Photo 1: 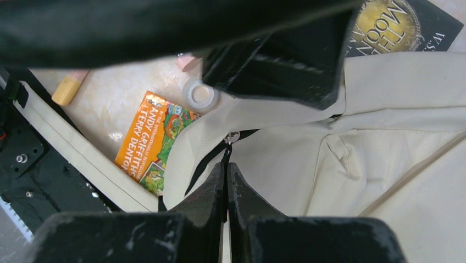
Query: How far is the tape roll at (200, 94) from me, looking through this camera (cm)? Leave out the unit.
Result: 32.6
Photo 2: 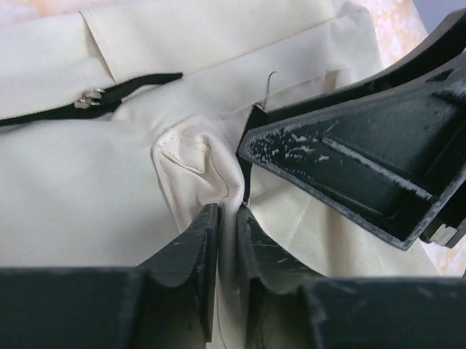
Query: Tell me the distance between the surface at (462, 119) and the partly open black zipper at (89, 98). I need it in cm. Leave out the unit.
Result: 16.3
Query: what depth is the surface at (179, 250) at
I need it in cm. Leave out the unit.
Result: 9.0
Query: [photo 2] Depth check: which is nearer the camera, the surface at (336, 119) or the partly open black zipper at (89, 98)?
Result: surface at (336, 119)
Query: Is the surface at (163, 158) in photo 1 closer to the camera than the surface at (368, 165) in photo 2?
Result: no
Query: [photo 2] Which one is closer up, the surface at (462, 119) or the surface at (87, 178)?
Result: surface at (462, 119)
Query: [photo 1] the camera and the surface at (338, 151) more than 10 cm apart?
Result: yes
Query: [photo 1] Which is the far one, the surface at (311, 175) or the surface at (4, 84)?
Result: surface at (4, 84)
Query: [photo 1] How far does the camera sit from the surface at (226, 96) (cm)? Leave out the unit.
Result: 32.5
